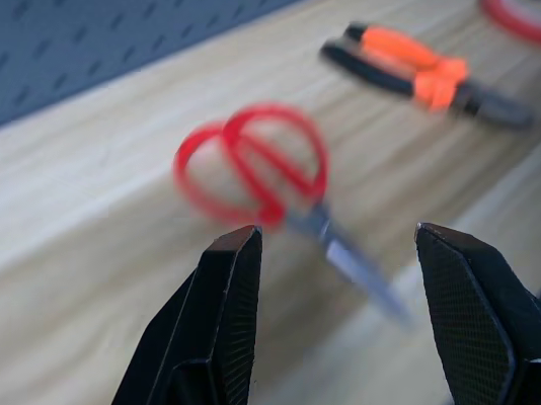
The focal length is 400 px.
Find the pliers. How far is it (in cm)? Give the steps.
Location: (380, 55)
Endpoints: (340, 39), (533, 121)
Apparent span = sqrt((533 - 340)^2 + (121 - 39)^2) = 210 px
True span ≈ 16.2 cm
Depth = focal length * true span / apparent span = 400 * 16.2 / 210 = 30.9 cm
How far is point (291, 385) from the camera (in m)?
0.172
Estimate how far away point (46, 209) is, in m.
0.221
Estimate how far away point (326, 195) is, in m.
0.233
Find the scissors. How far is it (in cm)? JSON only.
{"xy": [315, 224], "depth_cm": 21.8}
